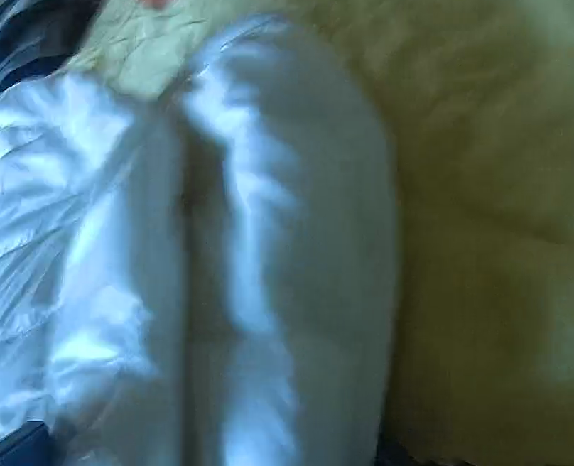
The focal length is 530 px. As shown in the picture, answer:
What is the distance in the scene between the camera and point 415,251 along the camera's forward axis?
16.0 cm

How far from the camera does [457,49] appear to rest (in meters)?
0.182

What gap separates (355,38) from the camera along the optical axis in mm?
228

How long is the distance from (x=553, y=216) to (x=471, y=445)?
64mm

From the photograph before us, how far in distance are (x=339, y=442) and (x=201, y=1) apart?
0.371 m

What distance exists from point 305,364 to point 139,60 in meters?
0.389

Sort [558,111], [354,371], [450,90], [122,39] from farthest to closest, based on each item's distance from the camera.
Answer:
[122,39], [450,90], [558,111], [354,371]

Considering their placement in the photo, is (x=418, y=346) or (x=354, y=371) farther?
(x=418, y=346)

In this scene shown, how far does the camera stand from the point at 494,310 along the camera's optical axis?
13.4cm

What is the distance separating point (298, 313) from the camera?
0.117 metres

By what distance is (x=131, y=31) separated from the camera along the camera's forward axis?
490mm

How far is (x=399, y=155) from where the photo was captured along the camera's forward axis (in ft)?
0.593

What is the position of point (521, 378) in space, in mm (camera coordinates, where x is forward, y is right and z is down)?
(121, 60, 34)

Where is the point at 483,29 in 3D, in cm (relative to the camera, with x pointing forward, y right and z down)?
(17.7, 7.4, -7.6)

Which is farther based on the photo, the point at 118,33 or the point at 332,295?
the point at 118,33

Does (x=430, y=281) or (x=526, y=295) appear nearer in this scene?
(x=526, y=295)

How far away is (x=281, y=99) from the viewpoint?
14.0 centimetres

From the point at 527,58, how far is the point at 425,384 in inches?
4.33

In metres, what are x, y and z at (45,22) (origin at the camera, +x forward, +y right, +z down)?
(0.650, -0.322, -0.309)

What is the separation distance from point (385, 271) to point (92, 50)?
0.559 meters

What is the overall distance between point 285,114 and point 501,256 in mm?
70

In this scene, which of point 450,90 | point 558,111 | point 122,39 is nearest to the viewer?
point 558,111

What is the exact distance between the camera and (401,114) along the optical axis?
188 mm
